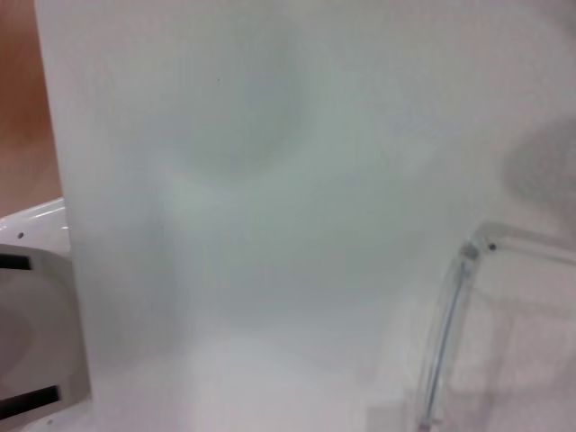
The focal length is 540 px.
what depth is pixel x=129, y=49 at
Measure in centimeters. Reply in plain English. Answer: Somewhere near 26.4 centimeters.
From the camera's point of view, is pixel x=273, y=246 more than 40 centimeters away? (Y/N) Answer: N
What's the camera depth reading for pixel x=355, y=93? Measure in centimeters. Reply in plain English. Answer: 24.4 centimeters, roughly.
